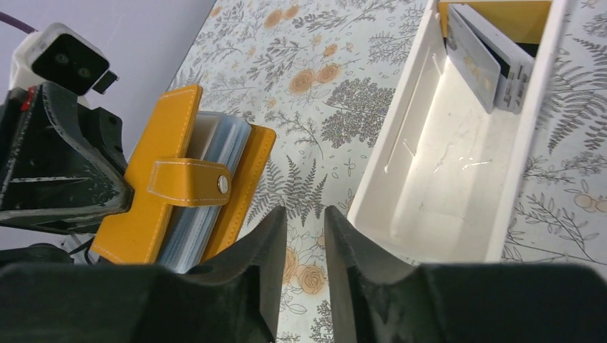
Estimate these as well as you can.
Operator: Say how much deeper the surface at (446,217) sits than the surface at (157,259). Give it in cm. Roughly is fine. Digits only.
Robot: 9
Operator: Verify: the surface at (562,128) has smaller depth from the camera than the surface at (202,206). Write 1 for yes and 0 for no.
Robot: 0
Operator: Now determine: the surface at (580,55) or the surface at (472,304), which is farther from the camera?
Robot: surface at (580,55)
Operator: Compute the depth of the surface at (517,280) in camera coordinates. Give it in cm. Roughly is fine. Digits only.
Robot: 3
Operator: distance the surface at (580,55) and the surface at (446,217)
Give it in cm. Roughly is fine. Digits only.
Robot: 16
